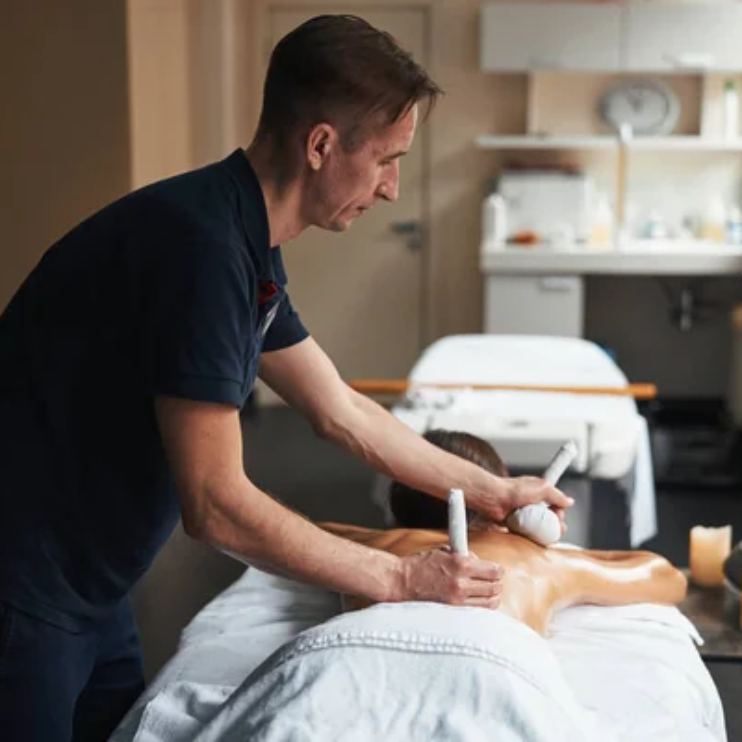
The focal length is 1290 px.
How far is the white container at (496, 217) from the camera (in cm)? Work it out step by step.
Edges: (495, 192), (495, 248)
Actual size ≈ 23.7 cm
Size in the image = 248 − 192 = 56 px
Distance from the camera = focal length × actual size ÷ size in the image = 1290 × 23.7 ÷ 56 = 545.9 cm
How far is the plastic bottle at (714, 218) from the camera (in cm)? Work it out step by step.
Edges: (716, 195), (712, 241)
Actual size ≈ 19.7 cm
Size in the image = √((716 − 712)² + (241 − 195)²) = 46 px
Distance from the camera = focal length × actual size ÷ size in the image = 1290 × 19.7 ÷ 46 = 552.5 cm
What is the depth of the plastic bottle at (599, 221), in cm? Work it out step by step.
Edges: (604, 196), (599, 247)
Actual size ≈ 22.3 cm
Size in the image = √((604 − 599)² + (247 − 196)²) = 51 px
Distance from the camera = focal length × actual size ÷ size in the image = 1290 × 22.3 ÷ 51 = 564.1 cm
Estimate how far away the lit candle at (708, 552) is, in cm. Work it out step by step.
Edges: (710, 526), (710, 587)
Actual size ≈ 10.5 cm
Size in the image = 587 − 526 = 61 px
Distance from the camera = focal length × actual size ÷ size in the image = 1290 × 10.5 ÷ 61 = 222.0 cm
